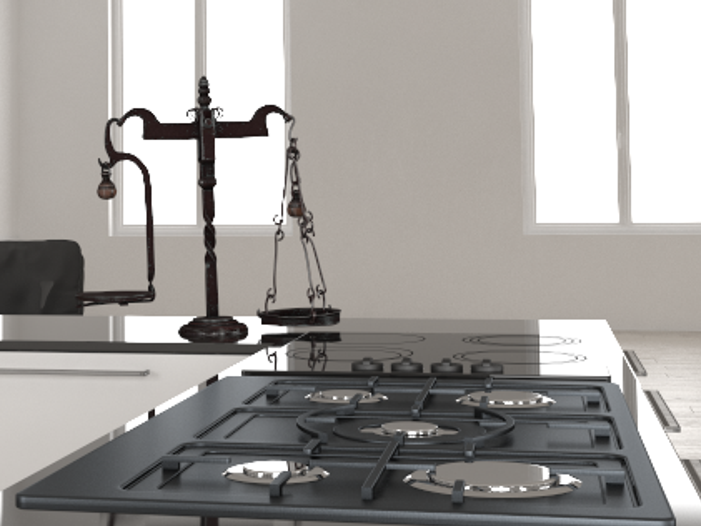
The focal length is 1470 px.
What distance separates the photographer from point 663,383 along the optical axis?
30.7 ft

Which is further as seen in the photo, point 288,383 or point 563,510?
point 288,383

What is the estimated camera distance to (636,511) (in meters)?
1.17

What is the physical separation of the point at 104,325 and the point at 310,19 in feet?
35.1

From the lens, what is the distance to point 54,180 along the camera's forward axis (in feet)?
45.0

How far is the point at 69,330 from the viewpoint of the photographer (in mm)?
2823

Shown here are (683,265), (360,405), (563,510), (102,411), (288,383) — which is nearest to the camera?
(563,510)

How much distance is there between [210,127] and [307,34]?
10764 millimetres

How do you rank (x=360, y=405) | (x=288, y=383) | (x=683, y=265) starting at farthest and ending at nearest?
(x=683, y=265) > (x=288, y=383) > (x=360, y=405)

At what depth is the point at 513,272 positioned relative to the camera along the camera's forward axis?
521 inches

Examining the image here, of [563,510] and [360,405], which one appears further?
[360,405]

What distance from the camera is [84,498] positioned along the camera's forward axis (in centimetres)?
120

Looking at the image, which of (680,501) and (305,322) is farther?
(305,322)

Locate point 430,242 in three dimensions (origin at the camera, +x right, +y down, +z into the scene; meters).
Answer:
(0.70, -0.19, 13.31)

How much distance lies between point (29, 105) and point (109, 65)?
869 millimetres

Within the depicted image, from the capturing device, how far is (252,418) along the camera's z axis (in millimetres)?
1675

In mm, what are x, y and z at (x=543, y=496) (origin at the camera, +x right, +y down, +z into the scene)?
(155, 189, 1250)

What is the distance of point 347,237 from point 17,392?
10.8m

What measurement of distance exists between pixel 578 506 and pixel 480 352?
115 cm

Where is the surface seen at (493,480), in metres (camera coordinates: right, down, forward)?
(0.12, 0.18, 1.28)

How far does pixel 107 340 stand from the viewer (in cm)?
262

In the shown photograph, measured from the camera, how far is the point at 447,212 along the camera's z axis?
43.6 ft

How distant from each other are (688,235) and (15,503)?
12.3 metres
